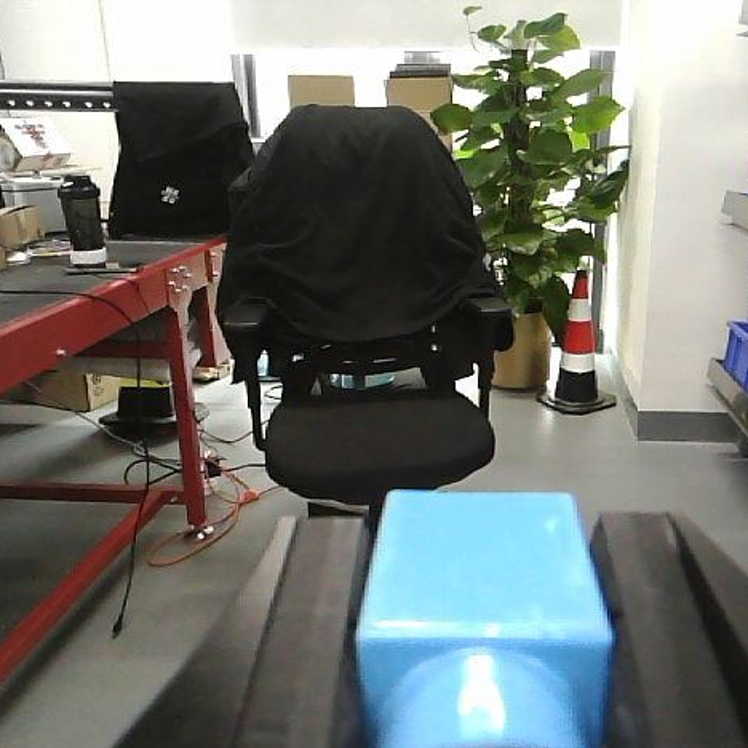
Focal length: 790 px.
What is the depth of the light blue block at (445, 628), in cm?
8.5
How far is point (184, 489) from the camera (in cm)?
215.1
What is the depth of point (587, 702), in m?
0.08
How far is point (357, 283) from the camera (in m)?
1.93
